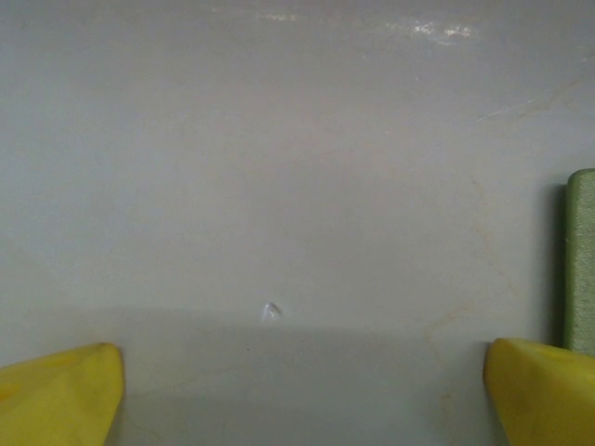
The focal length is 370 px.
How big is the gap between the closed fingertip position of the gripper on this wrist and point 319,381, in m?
0.007

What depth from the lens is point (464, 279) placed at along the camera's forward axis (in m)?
0.092

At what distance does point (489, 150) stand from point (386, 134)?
0.026m

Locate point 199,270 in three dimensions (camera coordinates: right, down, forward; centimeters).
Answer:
(-2.5, 1.2, 9.3)

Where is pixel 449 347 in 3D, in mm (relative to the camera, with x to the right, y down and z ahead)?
(39, 32, 93)

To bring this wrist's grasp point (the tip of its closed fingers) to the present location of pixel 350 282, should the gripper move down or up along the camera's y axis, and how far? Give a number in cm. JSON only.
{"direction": "up", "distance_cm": 2.0}

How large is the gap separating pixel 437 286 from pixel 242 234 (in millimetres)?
51

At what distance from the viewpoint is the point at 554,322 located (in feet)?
0.303

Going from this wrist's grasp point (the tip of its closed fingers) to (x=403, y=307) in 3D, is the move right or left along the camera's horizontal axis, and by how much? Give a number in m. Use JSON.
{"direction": "right", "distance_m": 0.025}

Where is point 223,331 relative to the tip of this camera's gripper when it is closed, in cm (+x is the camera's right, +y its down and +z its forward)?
(-2.1, -0.7, 0.0)

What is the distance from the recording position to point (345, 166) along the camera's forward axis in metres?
0.092

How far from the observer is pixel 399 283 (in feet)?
0.304

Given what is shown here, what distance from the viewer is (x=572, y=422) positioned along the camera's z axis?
6.5cm

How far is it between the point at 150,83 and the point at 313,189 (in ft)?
0.161

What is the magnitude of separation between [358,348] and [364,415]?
18 mm

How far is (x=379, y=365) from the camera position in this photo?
0.306 feet

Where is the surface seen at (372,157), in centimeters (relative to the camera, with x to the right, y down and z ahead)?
(1.9, -1.6, 9.2)

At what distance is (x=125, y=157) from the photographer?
92mm

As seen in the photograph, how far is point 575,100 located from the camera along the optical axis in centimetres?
9.1

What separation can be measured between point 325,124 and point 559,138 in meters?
0.059

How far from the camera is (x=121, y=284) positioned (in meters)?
0.093

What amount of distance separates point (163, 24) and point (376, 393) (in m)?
0.108
